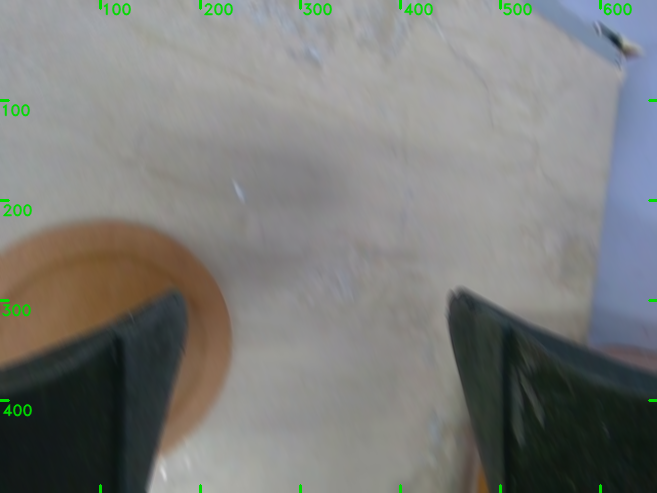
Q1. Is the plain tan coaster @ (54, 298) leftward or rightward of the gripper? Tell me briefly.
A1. Left, as far as I can tell.

